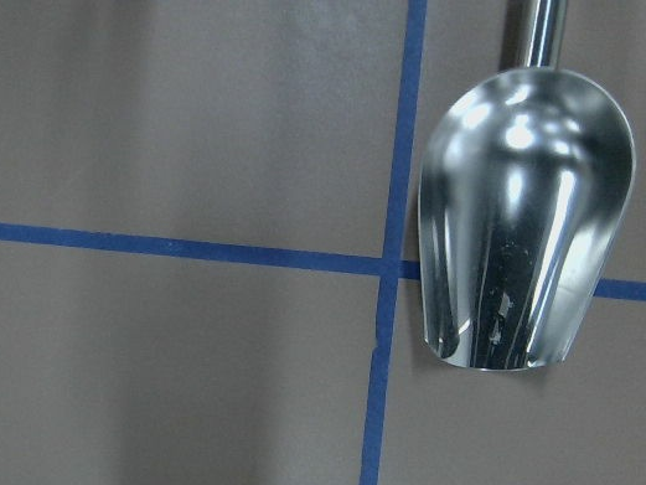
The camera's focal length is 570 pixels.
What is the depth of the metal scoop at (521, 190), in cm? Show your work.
Physical size ≈ 14.8 cm
Opposite edges: (463, 366), (561, 70)
Size in the image = √((561 - 463)² + (366 - 70)²) = 312 px
Distance = focal length · physical size / size in the image = 570 · 14.8 / 312 = 27.0 cm
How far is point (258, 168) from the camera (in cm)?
32.1
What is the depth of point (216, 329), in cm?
32.3
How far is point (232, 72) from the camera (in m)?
0.32
